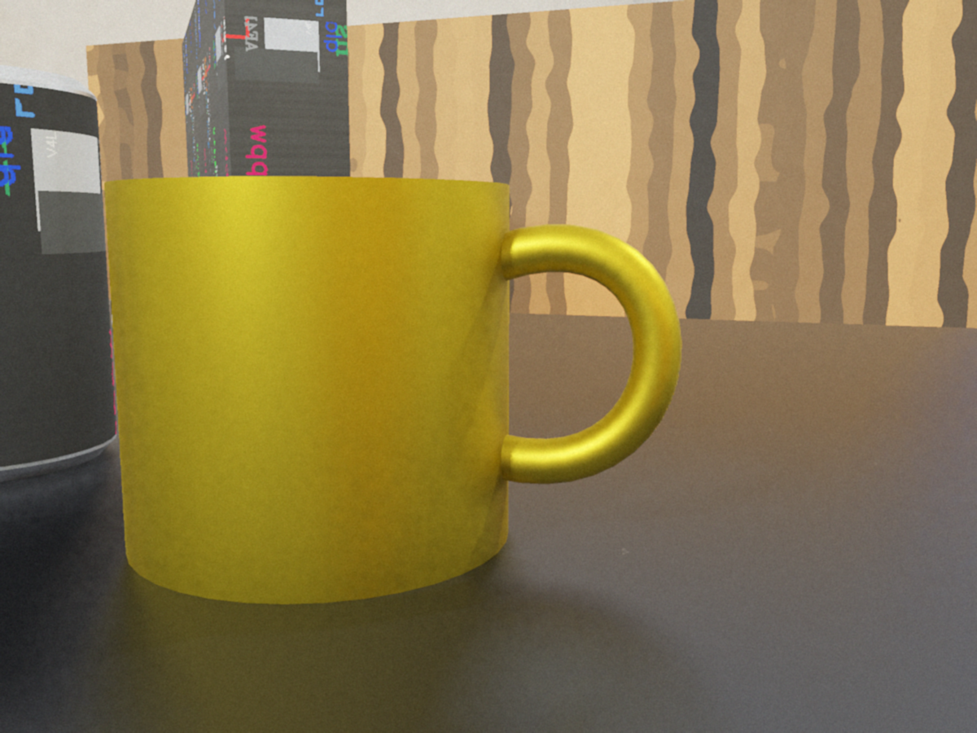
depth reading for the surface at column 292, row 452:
173 mm
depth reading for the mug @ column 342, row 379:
172 mm
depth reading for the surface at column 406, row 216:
173 mm
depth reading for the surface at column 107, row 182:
185 mm
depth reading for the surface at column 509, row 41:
1052 mm
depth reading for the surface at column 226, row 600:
178 mm
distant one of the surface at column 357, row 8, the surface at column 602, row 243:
the surface at column 357, row 8
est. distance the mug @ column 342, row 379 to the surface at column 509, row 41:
951 mm
